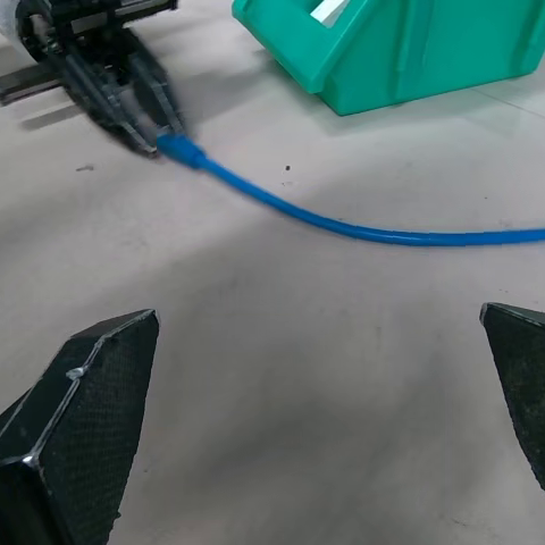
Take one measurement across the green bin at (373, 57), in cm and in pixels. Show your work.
True span ≈ 15.7 cm
Edge pixels: (275, 57), (541, 57)
Span in pixels = 541 - 275 = 266 px
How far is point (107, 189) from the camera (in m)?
0.197
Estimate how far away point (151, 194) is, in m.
0.194
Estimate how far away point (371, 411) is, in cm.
12.2
